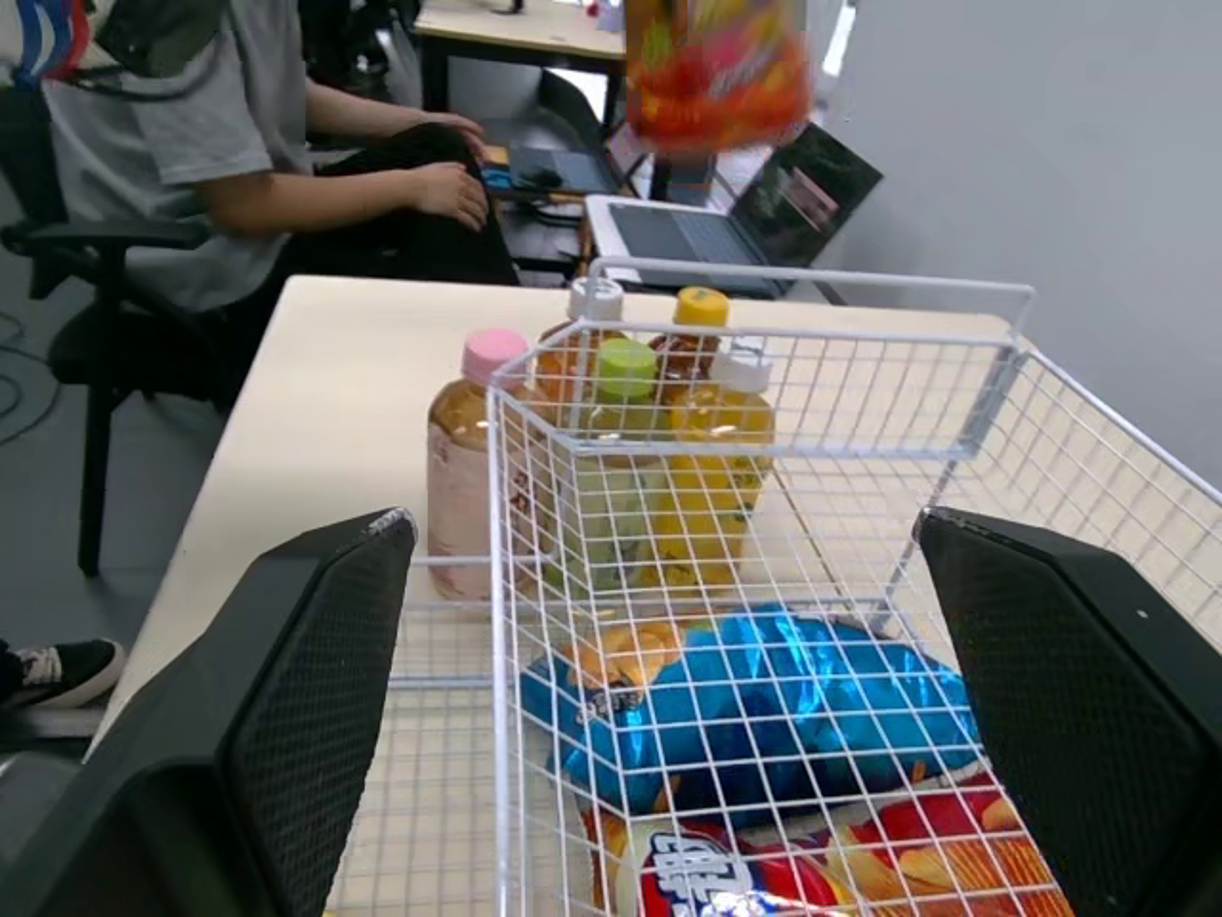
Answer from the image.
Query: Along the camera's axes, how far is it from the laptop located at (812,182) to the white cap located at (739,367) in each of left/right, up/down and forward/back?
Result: 232 millimetres to the left, 378 millimetres down, 754 millimetres back
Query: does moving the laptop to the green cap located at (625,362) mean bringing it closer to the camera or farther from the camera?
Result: Closer
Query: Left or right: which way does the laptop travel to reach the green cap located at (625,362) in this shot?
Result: Left
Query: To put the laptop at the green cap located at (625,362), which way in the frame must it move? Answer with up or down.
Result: Down
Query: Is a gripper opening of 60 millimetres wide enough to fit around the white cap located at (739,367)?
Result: Yes
